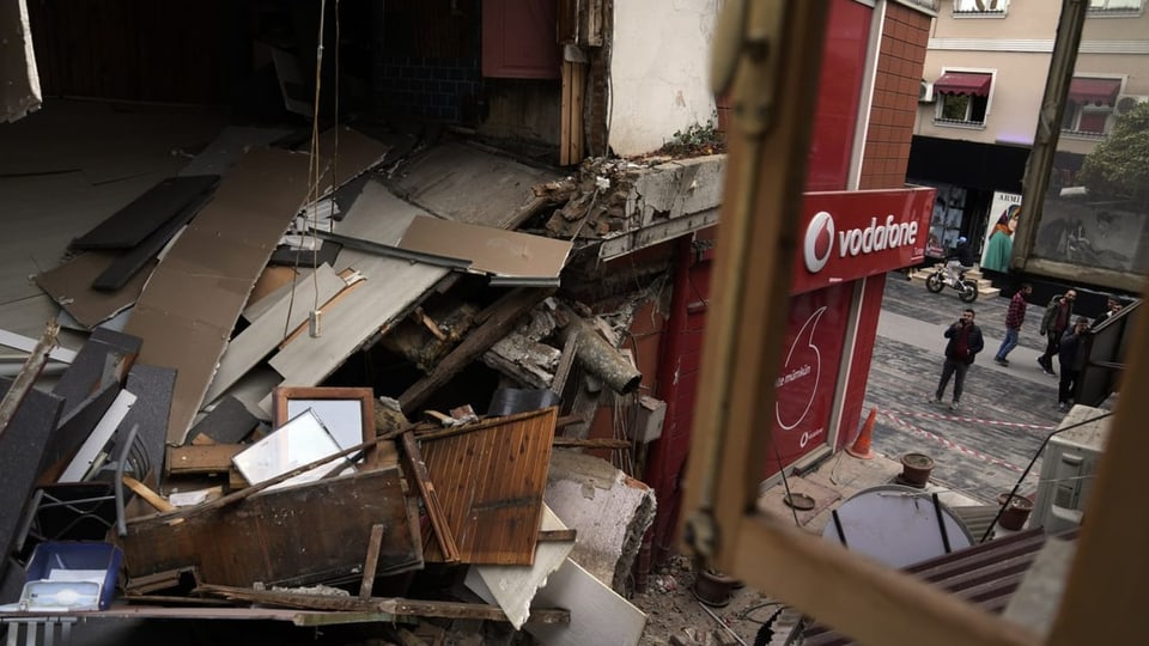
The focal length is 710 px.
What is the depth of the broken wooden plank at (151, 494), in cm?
453.9
